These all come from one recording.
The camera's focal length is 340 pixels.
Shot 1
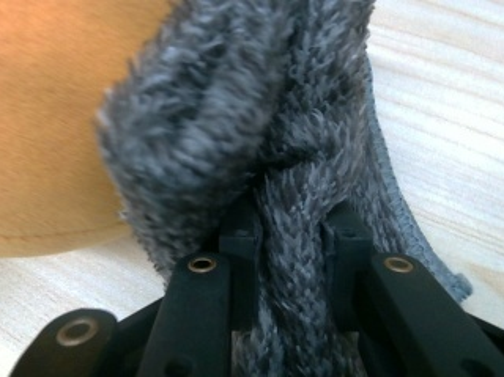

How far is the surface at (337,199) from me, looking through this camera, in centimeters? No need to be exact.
roughly 9 cm
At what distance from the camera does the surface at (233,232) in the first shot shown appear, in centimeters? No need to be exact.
roughly 8 cm
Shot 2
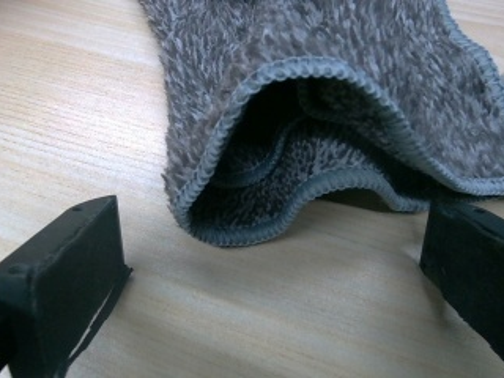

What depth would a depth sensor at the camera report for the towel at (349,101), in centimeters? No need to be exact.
roughly 8 cm
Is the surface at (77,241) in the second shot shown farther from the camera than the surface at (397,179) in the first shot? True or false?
false
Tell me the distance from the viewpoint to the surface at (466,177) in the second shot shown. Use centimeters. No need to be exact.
roughly 10 cm
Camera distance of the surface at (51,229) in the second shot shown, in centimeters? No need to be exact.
roughly 7 cm
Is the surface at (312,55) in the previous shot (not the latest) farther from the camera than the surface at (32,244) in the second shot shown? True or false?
true
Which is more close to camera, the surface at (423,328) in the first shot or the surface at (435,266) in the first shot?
the surface at (423,328) in the first shot
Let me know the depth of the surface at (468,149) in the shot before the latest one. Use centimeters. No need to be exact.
roughly 13 cm
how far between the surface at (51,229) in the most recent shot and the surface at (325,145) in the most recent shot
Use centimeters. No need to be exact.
roughly 7 cm
